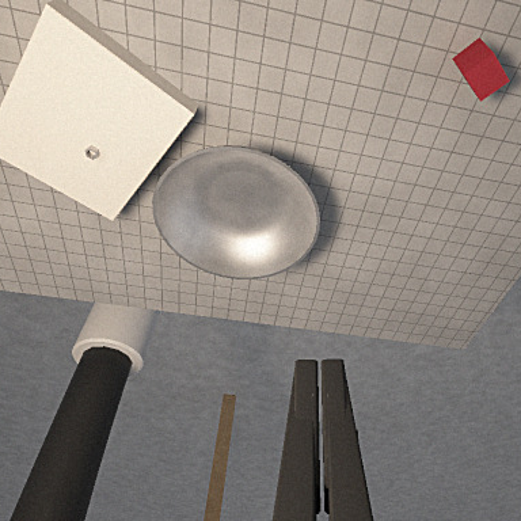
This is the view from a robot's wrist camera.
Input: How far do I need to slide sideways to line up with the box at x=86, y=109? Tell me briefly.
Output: It comes to 179 mm to the left.
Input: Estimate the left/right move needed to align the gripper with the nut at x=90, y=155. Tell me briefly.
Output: About 189 mm to the left.
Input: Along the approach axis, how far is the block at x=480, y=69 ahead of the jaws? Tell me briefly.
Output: The block at x=480, y=69: 255 mm.
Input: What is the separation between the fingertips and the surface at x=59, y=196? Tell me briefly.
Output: It's 405 mm.
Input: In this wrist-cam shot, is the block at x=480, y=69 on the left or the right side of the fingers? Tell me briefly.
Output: I'm going with right.
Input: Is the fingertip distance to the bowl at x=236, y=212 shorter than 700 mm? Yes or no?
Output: yes
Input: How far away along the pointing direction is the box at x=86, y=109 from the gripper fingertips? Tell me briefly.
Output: Roughly 269 mm.
